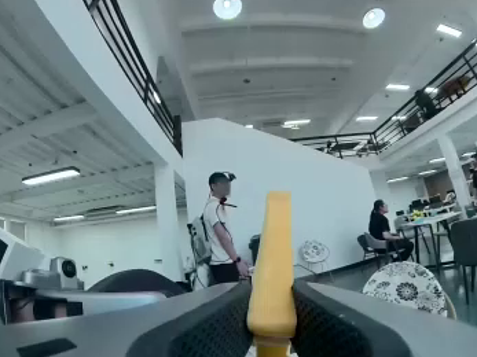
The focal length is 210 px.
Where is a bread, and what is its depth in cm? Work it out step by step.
Position in the image: (272, 264)
Edges: (252, 284), (292, 284)
Size in the image = 292 - 252 = 40 px
Real size: about 2.1 cm
Distance = focal length * real size / size in the image = 210 * 2.1 / 40 = 11.0 cm
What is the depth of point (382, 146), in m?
6.060
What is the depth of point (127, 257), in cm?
470.0
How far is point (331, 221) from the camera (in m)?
3.763
